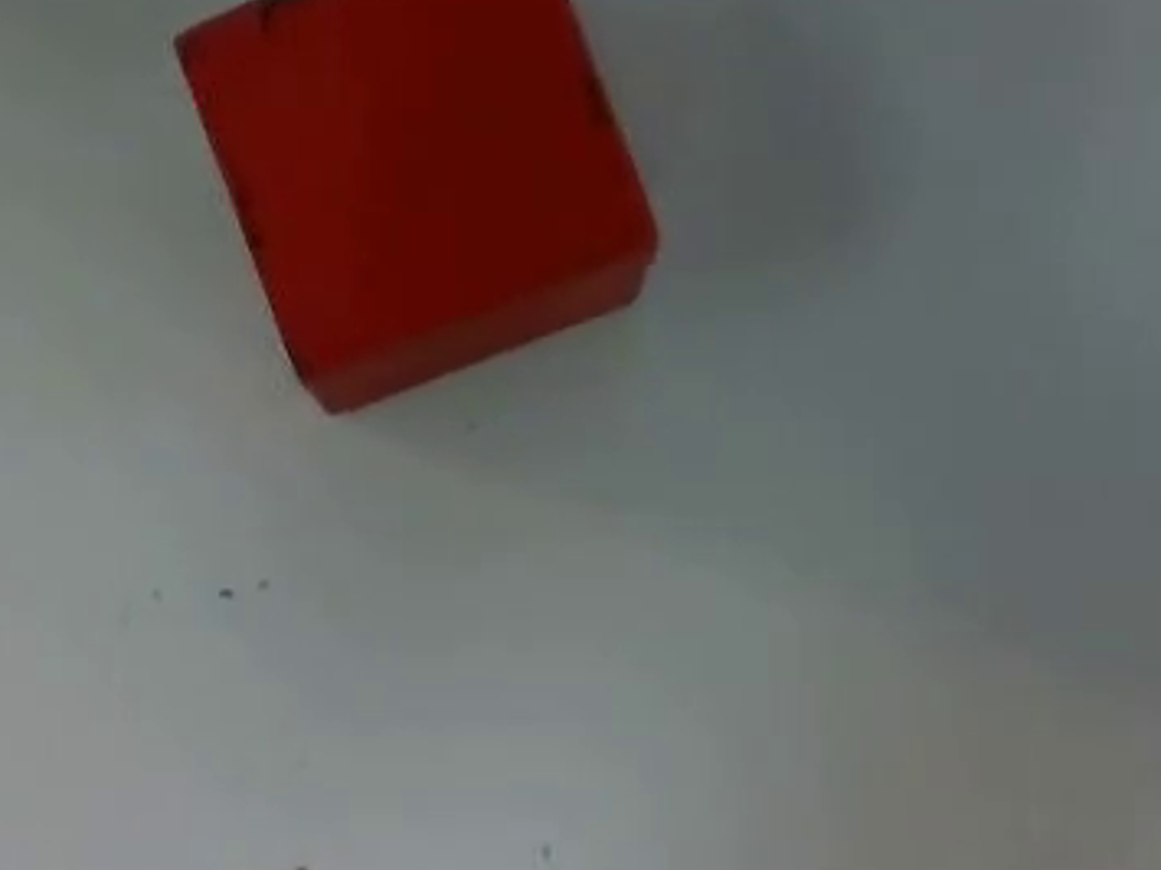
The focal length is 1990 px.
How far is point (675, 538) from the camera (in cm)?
29.2
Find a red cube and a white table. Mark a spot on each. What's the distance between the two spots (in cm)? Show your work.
Red cube: pixel (416, 152), depth ≈ 24.9 cm
White table: pixel (927, 717), depth ≈ 28.8 cm
Gap in the image plane ≈ 10.6 cm
Depth gap = 28.8 - 24.9 = 3.9 cm
Total distance = √(gap in the image plane² + depth gap²) = √(10.6² + 3.9²) = 11.3 cm
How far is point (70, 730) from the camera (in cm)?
29.4
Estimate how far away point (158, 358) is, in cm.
29.9
